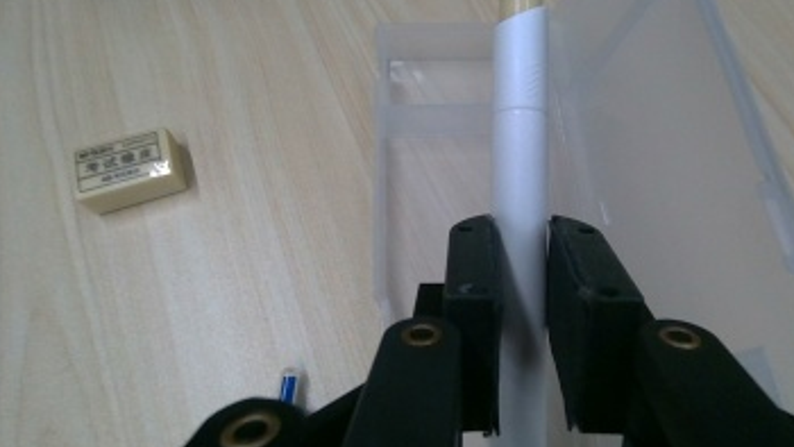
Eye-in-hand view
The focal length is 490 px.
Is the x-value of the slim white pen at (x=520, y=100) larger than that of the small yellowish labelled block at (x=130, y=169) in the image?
yes
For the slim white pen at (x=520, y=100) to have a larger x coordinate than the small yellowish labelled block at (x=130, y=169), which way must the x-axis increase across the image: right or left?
right
